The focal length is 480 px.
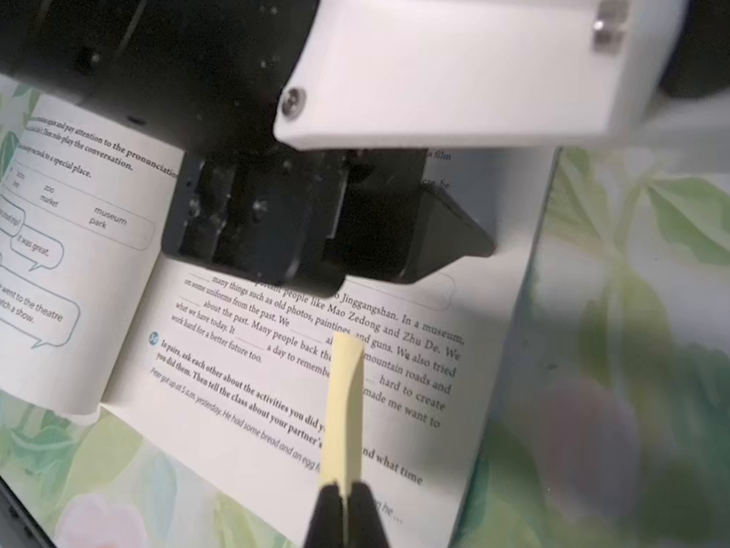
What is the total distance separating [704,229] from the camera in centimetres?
16.1

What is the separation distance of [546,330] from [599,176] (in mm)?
54

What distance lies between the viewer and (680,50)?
0.064m

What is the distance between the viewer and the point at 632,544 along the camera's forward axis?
0.154 metres

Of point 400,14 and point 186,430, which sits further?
point 186,430

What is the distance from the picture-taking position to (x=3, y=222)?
219 mm

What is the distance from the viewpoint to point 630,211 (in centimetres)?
16.9

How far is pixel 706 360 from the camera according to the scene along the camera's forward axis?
15.5 centimetres

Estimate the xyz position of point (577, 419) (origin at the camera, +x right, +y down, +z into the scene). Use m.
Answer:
(0.066, 0.042, 0.164)

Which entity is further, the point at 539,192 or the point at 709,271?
the point at 539,192

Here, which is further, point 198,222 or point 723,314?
point 723,314

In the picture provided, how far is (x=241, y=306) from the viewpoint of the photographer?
215 millimetres

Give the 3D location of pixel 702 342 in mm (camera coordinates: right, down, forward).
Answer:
(100, 18, 156)

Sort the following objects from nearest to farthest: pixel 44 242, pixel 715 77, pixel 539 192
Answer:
pixel 715 77 < pixel 539 192 < pixel 44 242

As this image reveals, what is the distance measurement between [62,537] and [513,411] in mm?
214

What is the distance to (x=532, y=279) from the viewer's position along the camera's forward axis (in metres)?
0.176

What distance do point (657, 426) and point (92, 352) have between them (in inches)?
8.52

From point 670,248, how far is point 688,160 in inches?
1.13

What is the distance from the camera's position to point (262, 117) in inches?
3.83

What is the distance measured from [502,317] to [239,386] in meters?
0.110

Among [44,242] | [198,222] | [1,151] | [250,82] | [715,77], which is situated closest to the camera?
[715,77]

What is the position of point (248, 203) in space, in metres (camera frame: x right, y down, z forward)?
(-0.028, -0.016, 0.110)

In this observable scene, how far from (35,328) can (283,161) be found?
0.541ft
